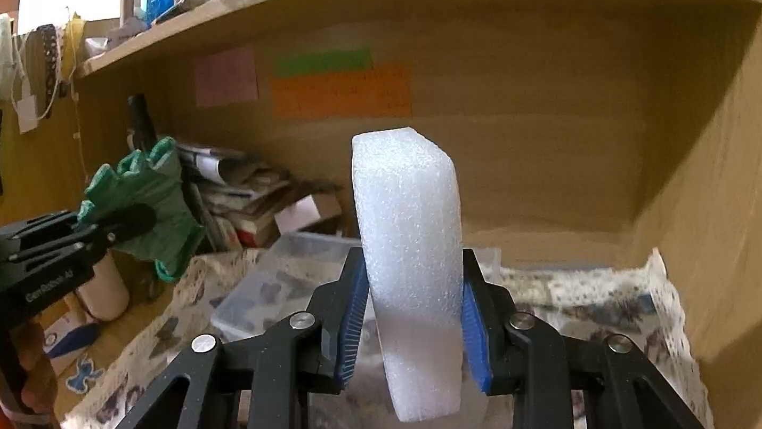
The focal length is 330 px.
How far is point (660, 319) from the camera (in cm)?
26.2
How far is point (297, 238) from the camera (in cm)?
38.9
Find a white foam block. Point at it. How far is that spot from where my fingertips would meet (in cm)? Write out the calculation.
Where the fingertips would meet: at (415, 269), depth ≈ 12.9 cm
White foam block: at (412, 252), depth ≈ 9.4 cm
Ahead = object depth − fingertip depth = 9.4 − 12.9 = -3.5 cm
Right of the fingertips ≈ -0.1 cm
Down from the fingertips ≈ -1.5 cm
Straight-line distance = √(ahead² + right² + down²) = √((-3.5)² + (-0.1)² + (-1.5)²) = 3.8 cm
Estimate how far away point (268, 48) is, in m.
0.423
